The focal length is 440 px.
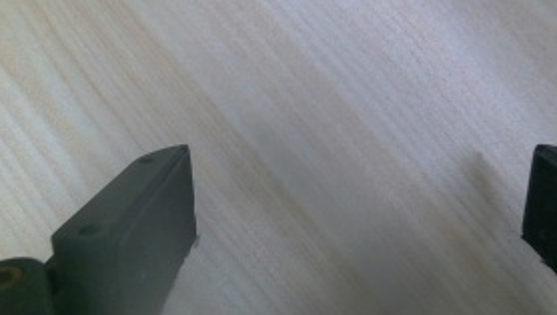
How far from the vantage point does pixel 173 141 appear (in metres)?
0.129

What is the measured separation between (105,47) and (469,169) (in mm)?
111

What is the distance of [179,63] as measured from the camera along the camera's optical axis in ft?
0.422

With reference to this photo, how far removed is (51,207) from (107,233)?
80 millimetres

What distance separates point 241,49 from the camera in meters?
0.126

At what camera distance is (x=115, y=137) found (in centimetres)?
13.2

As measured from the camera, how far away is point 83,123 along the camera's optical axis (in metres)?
0.133

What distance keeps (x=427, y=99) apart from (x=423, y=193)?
0.026 metres

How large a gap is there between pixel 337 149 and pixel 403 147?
0.018m

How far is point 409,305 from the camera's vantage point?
0.119 m

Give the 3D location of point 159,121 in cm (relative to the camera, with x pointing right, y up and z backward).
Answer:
(-3.4, 1.1, -13.0)

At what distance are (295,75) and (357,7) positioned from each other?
0.086 ft

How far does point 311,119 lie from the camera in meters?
0.123

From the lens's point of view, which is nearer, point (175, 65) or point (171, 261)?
point (171, 261)

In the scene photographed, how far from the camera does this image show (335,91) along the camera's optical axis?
0.400 ft

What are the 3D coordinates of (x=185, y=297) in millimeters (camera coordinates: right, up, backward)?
(-26, -40, -129)

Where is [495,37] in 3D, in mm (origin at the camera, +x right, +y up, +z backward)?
(61, 34, -115)

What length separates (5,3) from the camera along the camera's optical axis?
0.137 meters

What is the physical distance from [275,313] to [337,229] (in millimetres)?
29

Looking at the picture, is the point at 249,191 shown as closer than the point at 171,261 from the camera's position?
No
